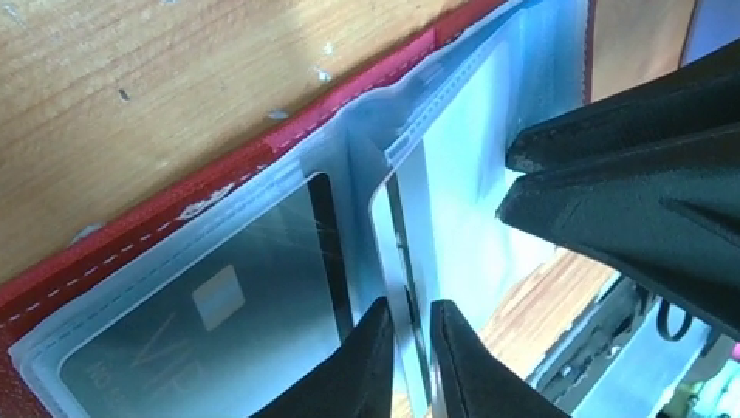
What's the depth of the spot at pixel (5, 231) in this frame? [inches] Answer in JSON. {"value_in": 3.6}
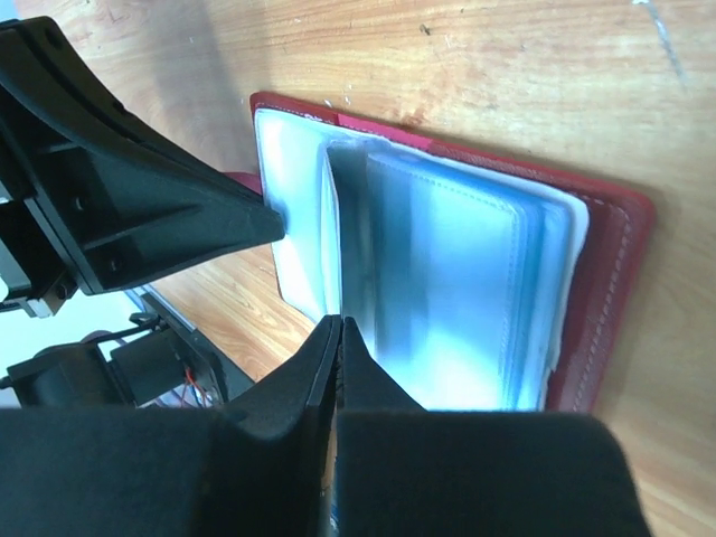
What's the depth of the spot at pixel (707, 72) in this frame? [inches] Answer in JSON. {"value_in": 3.3}
